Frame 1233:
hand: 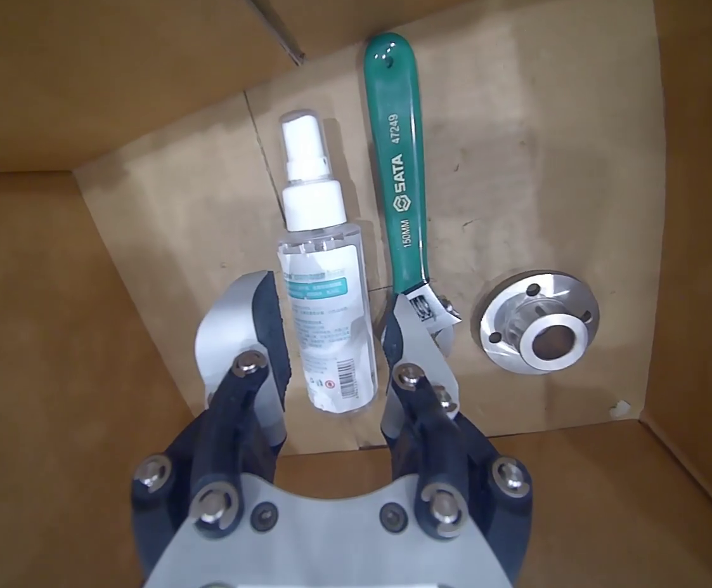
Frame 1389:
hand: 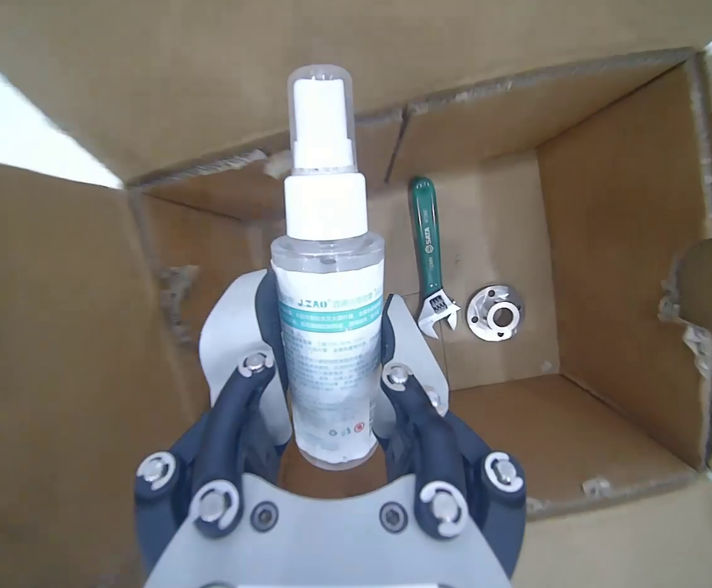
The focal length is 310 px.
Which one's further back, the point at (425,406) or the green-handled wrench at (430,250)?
Farther: the green-handled wrench at (430,250)
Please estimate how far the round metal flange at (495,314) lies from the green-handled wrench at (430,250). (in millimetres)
I get 88 millimetres.
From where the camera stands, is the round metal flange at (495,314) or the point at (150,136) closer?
That would be the point at (150,136).
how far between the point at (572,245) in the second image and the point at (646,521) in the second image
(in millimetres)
Somewhere around 184 millimetres.
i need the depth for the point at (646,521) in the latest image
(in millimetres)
163 millimetres from the camera.
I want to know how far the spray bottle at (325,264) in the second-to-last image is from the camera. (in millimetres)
It's 123 millimetres away.
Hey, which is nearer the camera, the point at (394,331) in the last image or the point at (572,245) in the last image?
The point at (394,331) in the last image is closer.
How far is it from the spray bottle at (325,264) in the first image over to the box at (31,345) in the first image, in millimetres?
roughly 149 millimetres
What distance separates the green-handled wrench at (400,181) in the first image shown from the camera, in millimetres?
Around 133 millimetres.
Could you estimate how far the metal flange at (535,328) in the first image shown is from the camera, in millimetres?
That's 138 millimetres.
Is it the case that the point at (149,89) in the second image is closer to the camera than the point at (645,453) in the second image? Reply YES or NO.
YES.
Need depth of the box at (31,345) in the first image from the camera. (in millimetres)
Maybe 126 millimetres.
